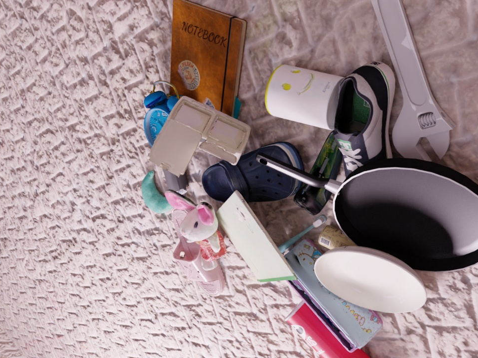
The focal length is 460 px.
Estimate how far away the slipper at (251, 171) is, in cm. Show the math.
Edge pixels: (208, 195), (303, 162)
Real size parallel to the image plane ≈ 18.7 cm
Apparent size = √((303 − 208)² + (195 − 162)²) = 101 px
Distance from the camera = focal length × real size ÷ apparent size = 460 × 18.7 ÷ 101 = 85.2 cm
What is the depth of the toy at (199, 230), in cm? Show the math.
Edge pixels: (178, 192), (206, 261)
Real size parallel to the image plane ≈ 15.9 cm
Apparent size = √((206 − 178)² + (261 − 192)²) = 74 px
Distance from the camera = focal length × real size ÷ apparent size = 460 × 15.9 ÷ 74 = 98.8 cm
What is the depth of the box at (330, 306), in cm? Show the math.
Edge pixels: (288, 250), (370, 340)
Real size parallel to the image plane ≈ 22.7 cm
Apparent size = √((370 − 288)² + (340 − 250)²) = 122 px
Distance from the camera = focal length × real size ÷ apparent size = 460 × 22.7 ÷ 122 = 85.6 cm
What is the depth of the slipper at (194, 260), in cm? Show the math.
Edge pixels: (171, 213), (221, 293)
Real size parallel to the image plane ≈ 22.0 cm
Apparent size = √((221 − 171)² + (293 − 213)²) = 94 px
Distance from the camera = focal length × real size ÷ apparent size = 460 × 22.0 ÷ 94 = 107.7 cm
